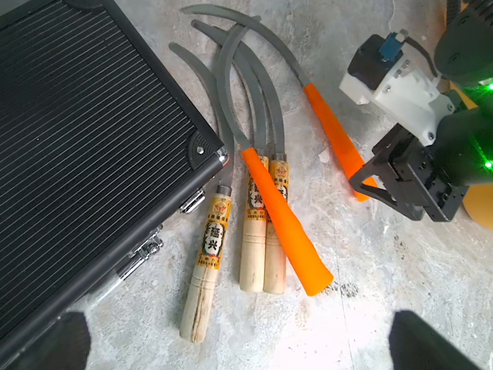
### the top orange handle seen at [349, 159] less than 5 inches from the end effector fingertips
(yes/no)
No

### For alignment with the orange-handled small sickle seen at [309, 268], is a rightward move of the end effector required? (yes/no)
Yes

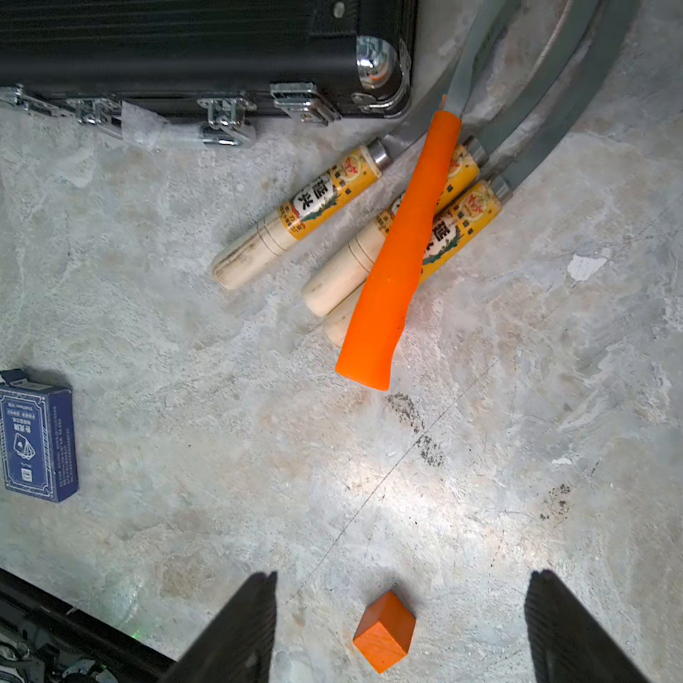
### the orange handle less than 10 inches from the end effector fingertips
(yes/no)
Yes

